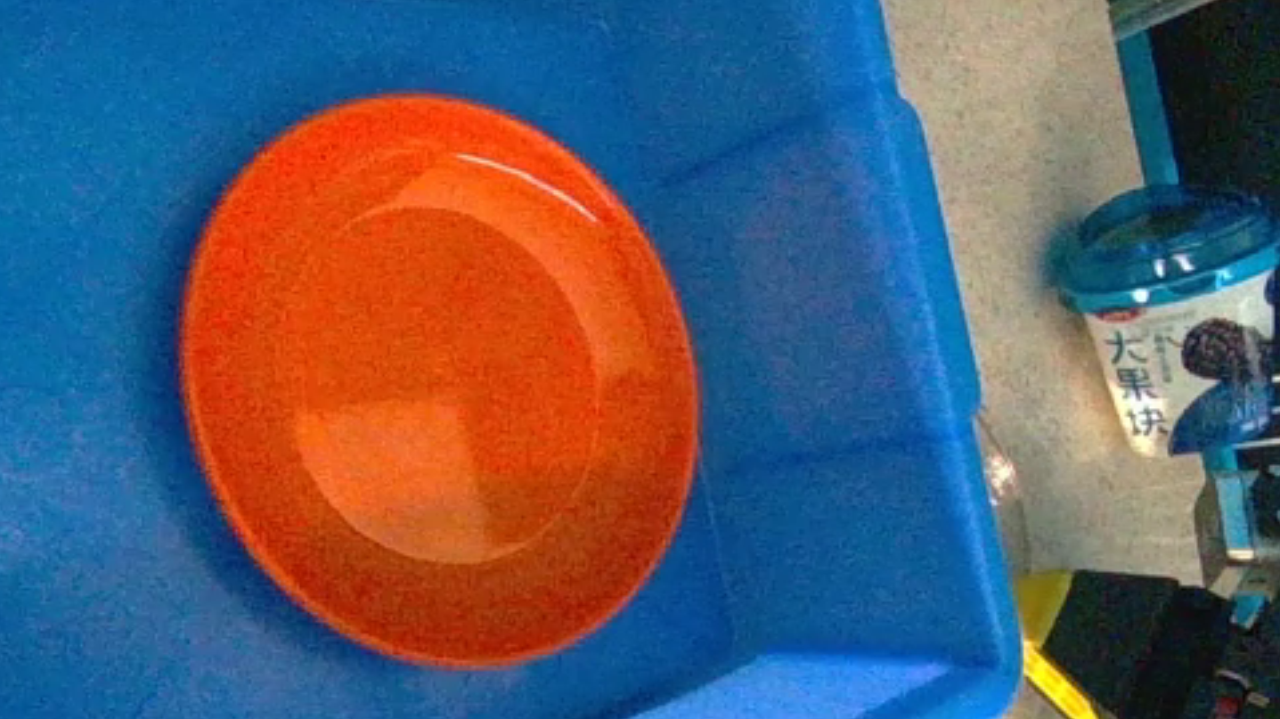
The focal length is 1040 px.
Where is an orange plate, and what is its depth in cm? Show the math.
Position in the image: (442, 380)
Edges: (278, 140), (601, 625)
Span in pixels = √((601 − 278)² + (625 − 140)²) = 583 px
Actual span ≈ 14.9 cm
Distance = focal length × actual span / span in pixels = 1040 × 14.9 / 583 = 26.6 cm
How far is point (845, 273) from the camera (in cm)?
28.8
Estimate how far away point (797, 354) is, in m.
0.30
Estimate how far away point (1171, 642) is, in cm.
37.9
